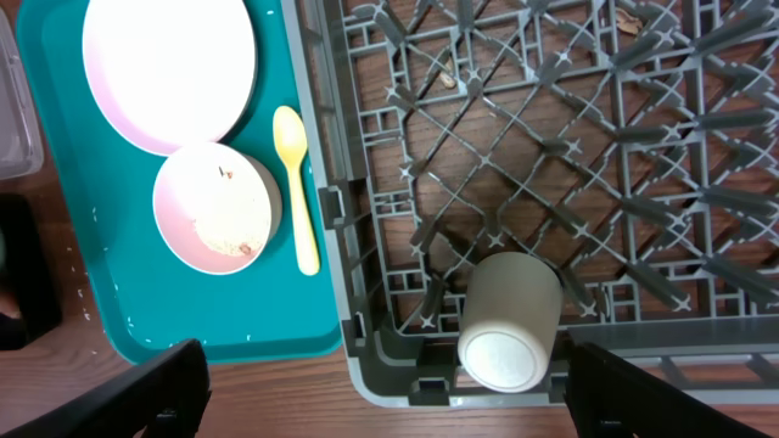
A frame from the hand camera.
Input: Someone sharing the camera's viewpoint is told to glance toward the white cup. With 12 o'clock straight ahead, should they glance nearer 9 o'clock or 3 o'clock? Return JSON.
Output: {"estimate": "3 o'clock"}
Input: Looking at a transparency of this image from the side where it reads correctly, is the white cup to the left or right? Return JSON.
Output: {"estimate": "right"}
